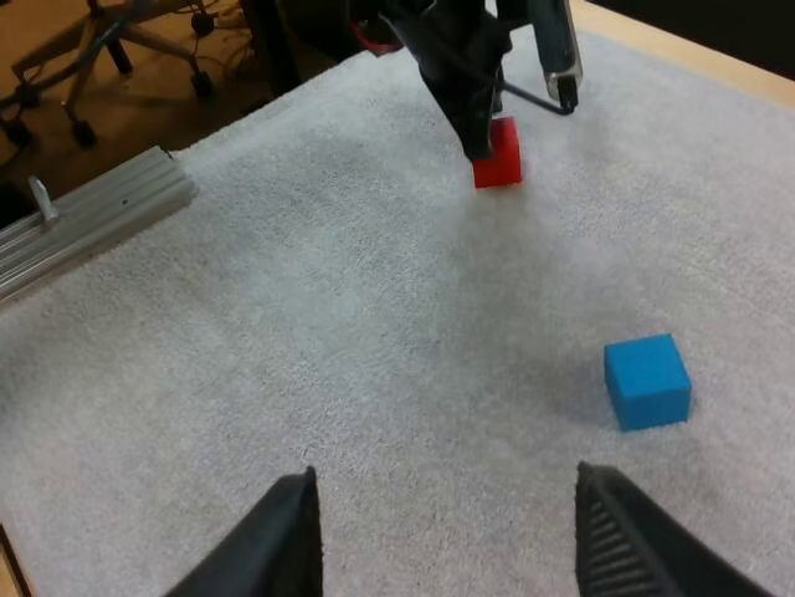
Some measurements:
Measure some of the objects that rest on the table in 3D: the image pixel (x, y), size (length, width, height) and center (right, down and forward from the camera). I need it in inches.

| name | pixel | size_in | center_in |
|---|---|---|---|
| blue cube | [647, 381] | [1.7, 1.6, 1.6] | [5.9, 2.2, 18.1] |

